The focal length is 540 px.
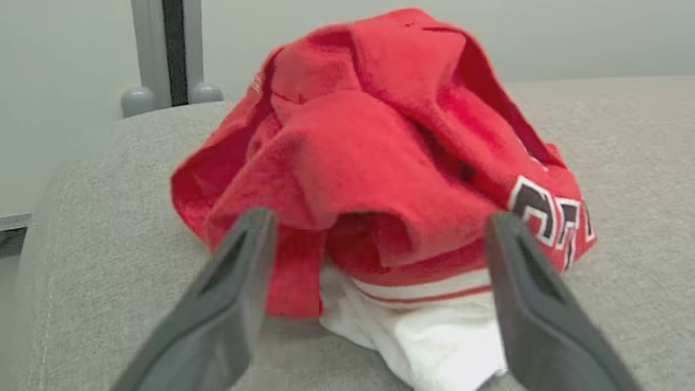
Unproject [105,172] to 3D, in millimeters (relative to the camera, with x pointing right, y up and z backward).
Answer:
(-151, 15, -343)

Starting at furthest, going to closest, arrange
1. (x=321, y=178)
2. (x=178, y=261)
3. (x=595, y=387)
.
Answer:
(x=178, y=261) → (x=321, y=178) → (x=595, y=387)

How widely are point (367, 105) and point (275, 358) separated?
113mm

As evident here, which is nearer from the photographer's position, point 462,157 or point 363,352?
point 462,157

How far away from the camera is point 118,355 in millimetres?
228

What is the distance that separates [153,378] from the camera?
7.0cm

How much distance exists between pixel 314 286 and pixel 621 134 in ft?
1.001

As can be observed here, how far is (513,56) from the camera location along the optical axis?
0.844 m

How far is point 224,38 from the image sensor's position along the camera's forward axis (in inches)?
26.03

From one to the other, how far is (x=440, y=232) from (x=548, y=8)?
77.1cm

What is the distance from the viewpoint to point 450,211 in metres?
0.161

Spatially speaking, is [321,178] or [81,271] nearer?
[321,178]

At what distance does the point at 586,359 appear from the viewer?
69 millimetres

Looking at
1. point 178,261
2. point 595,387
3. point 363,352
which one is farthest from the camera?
point 178,261

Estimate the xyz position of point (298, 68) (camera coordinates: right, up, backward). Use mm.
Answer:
(-18, 46, -195)

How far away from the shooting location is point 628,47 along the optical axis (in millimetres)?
928

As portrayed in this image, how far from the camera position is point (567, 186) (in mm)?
199

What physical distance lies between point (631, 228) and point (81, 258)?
301 millimetres

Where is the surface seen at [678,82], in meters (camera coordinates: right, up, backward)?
(0.331, 0.114, -0.511)

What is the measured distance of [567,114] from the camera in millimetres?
424

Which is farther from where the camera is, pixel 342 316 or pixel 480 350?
pixel 342 316

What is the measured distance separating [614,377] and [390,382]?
0.151 meters

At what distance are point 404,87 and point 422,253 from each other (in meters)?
0.054
